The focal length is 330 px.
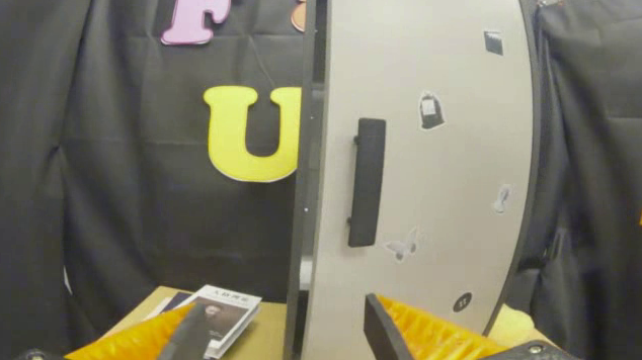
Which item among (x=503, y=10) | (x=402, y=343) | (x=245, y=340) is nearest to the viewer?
(x=402, y=343)

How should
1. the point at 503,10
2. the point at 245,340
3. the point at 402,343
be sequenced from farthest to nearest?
the point at 245,340 → the point at 503,10 → the point at 402,343

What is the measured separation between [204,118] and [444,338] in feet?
3.135

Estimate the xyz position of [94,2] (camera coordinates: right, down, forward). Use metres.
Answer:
(-0.829, -0.736, 0.804)

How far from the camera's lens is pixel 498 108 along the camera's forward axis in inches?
18.04

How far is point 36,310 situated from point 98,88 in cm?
87.1

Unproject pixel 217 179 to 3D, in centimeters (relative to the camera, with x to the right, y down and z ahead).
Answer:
(-30.6, 0.2, 92.4)

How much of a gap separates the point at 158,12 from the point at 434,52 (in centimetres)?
98.9

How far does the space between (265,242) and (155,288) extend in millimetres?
452

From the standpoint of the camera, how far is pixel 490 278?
51.9 centimetres

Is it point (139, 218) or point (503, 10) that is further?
point (139, 218)

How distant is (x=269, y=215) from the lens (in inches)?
37.14

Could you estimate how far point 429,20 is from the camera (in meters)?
0.400

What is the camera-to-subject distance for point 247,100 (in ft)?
3.060

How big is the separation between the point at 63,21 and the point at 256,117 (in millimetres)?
803

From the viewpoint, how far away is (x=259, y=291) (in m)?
0.979

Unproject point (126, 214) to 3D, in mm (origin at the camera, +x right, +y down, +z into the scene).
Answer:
(-617, 143, 897)

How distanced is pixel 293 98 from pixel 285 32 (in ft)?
0.923

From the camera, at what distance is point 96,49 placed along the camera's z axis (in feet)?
2.689

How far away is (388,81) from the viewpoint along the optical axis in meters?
0.399

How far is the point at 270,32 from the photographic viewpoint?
959 millimetres

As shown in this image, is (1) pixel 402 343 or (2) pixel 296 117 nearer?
(1) pixel 402 343

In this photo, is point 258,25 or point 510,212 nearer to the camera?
point 510,212
